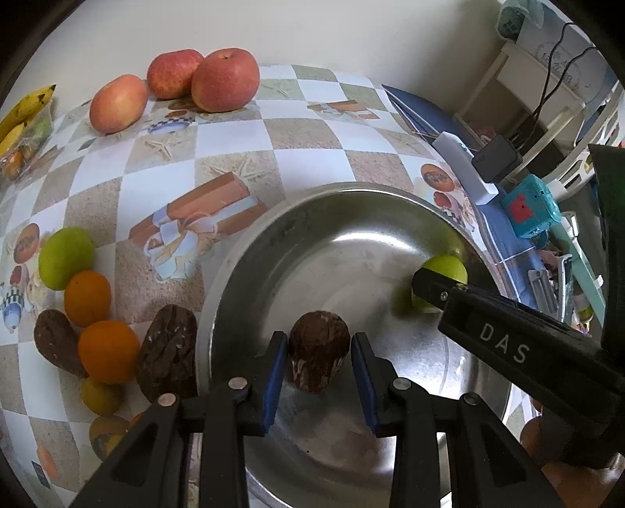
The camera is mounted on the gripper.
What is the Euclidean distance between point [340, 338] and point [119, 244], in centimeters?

roughly 16.1 cm

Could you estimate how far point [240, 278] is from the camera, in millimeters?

Somewhere near 119 mm.

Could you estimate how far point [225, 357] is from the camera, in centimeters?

Depth: 10.5 cm.

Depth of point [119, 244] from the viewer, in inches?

That's 5.0 in.

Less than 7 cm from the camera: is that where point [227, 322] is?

no

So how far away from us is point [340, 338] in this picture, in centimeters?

11.5 cm from the camera.

